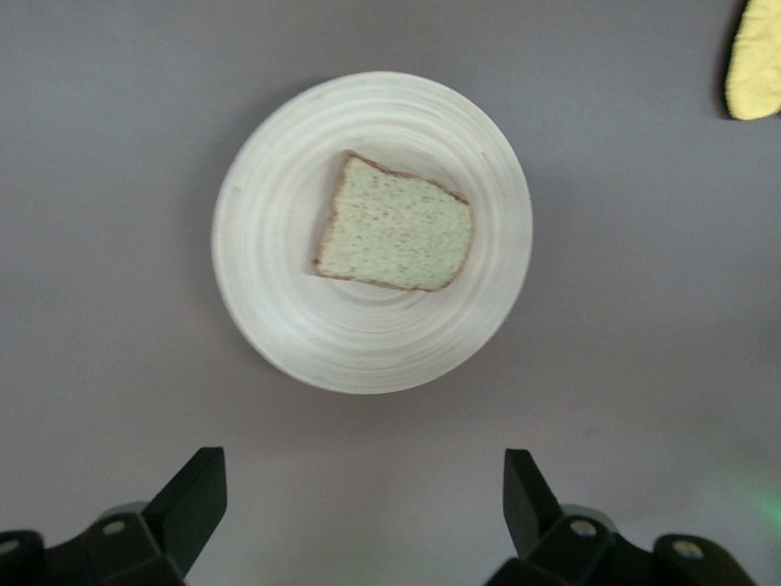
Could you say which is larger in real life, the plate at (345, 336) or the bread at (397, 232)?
plate

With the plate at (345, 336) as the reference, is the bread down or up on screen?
up

